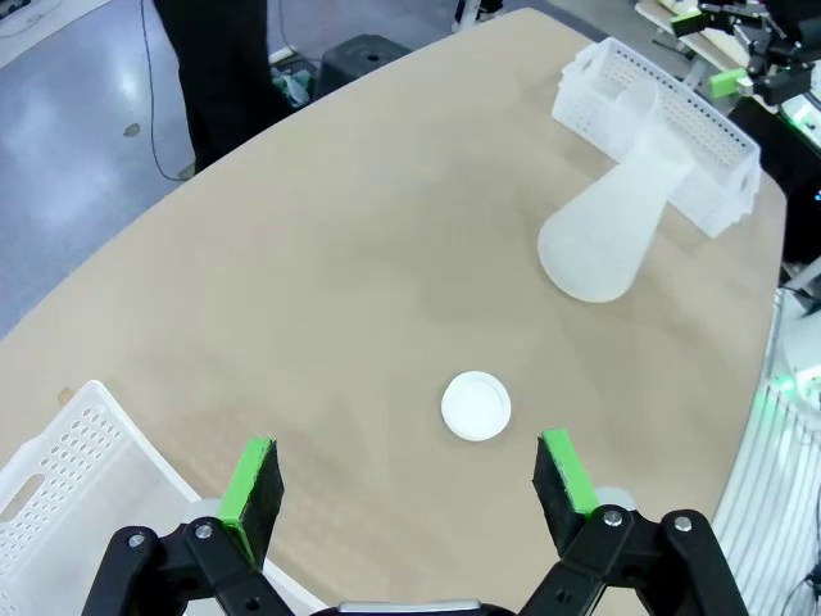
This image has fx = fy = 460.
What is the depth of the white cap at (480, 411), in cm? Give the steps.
Actual size ≈ 5.4 cm
Opposite edges: (451, 382), (500, 431)
Apparent size = √((500 - 451)² + (431 - 382)²) = 69 px
Depth = focal length × actual size / apparent size = 460 × 5.4 / 69 = 36.0 cm
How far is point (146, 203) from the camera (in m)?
1.426
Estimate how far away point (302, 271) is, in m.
0.385
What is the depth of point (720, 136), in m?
0.564
